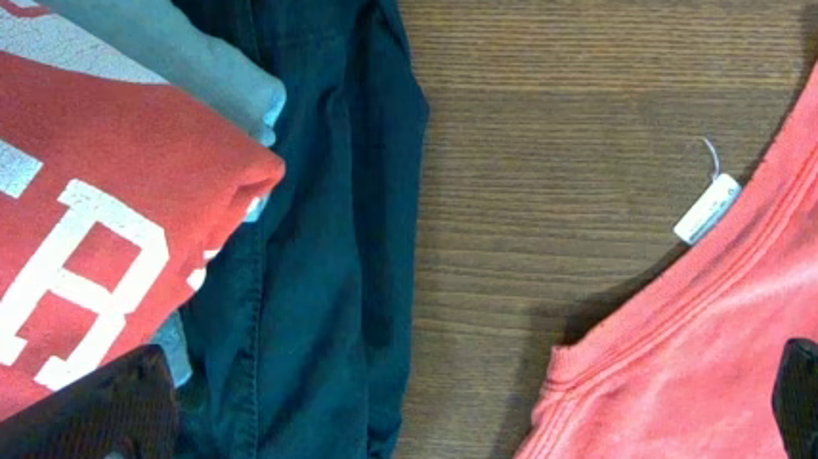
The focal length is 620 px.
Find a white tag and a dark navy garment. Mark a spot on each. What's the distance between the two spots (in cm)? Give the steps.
White tag: at (717, 199), depth ≈ 25.4 cm
Dark navy garment: at (297, 314), depth ≈ 22.3 cm
Difference in the image plane ≈ 16.8 cm
Depth difference = 25.4 - 22.3 = 3.1 cm
Straight-line distance = sqrt(difference in the image plane^2 + depth difference^2) = sqrt(16.8^2 + 3.1^2) = 17.1 cm
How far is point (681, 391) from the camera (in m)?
0.249
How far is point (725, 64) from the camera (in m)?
0.258
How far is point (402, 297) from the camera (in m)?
0.246
